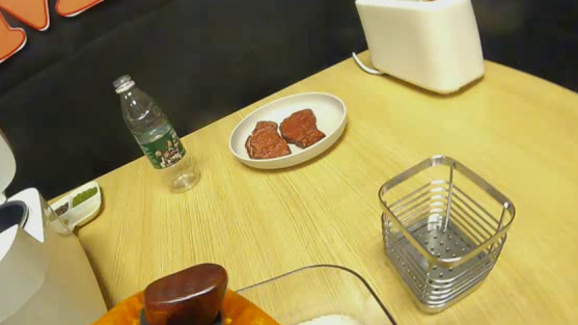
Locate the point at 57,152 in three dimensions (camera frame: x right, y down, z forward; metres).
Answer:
(-0.549, -0.023, 0.658)

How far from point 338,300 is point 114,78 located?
0.642 m

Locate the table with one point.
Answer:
[549, 177]

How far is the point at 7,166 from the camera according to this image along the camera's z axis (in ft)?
1.151

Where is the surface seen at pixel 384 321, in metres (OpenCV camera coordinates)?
(0.091, 0.145, 0.241)

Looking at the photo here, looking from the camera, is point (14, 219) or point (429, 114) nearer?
point (14, 219)

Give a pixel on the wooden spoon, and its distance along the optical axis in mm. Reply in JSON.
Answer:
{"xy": [187, 302], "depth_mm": 98}

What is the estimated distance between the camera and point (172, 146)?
495mm

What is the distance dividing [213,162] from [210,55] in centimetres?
27.1

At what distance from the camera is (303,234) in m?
0.379

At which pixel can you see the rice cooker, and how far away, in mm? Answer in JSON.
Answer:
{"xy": [0, 292], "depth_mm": 163}

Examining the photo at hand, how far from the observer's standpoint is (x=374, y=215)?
0.368 metres

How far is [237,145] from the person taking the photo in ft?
1.893

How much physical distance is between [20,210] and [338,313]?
401 millimetres

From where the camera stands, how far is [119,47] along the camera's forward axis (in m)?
0.587

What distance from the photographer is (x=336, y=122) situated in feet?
1.774

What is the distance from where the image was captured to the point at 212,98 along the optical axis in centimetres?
71.8

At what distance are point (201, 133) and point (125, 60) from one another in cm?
24.9

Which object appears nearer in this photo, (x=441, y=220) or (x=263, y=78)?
(x=441, y=220)

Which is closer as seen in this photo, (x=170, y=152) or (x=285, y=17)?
(x=170, y=152)
